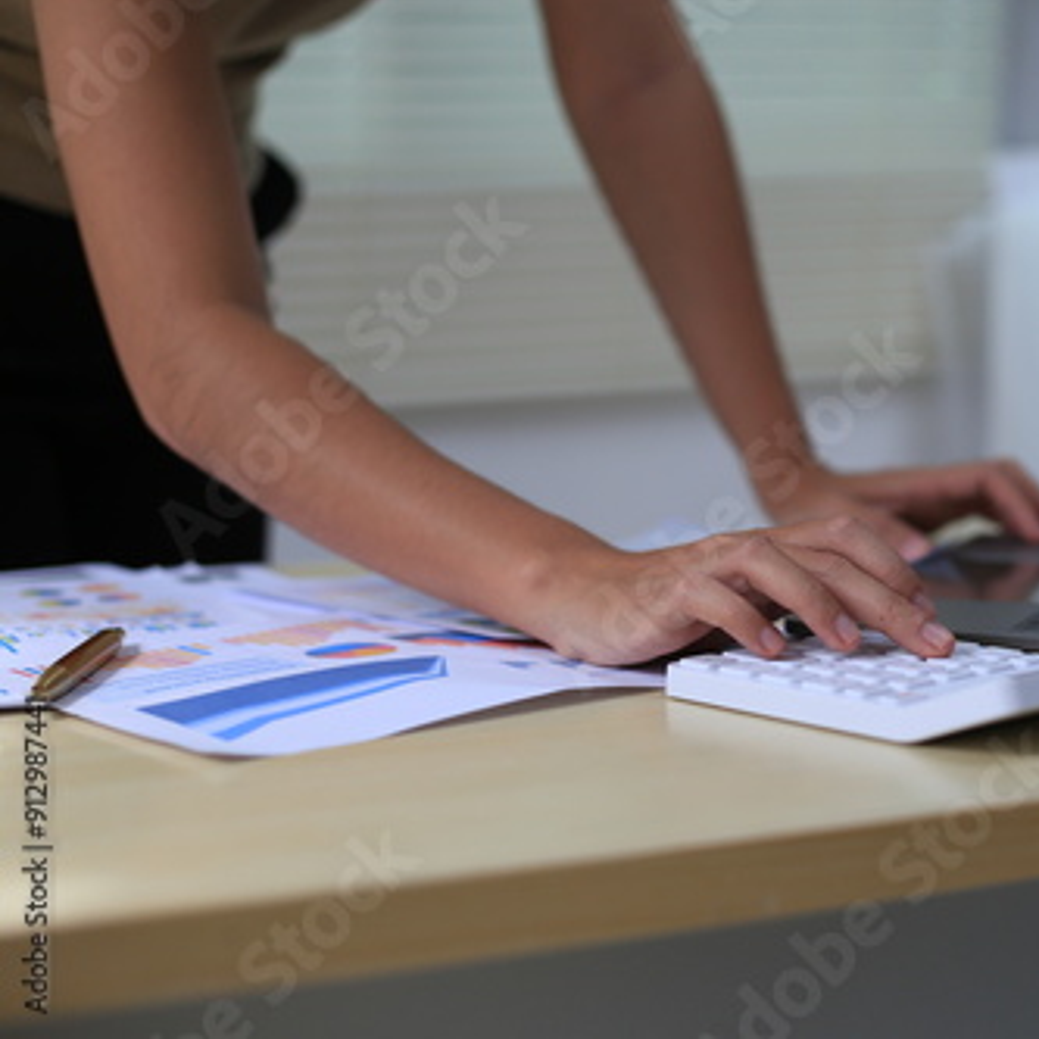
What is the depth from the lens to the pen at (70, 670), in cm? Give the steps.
Edges: (28, 701), (125, 633)
Real size across the line of sight ~ 4.9 cm
Size in pixels = sqrt((125 - 28)**2 + (701 - 633)**2) = 118 px
Focal length ~ 3470 px
Depth = focal length * real size / size in pixels = 3470 * 4.9 / 118 = 144.1 cm
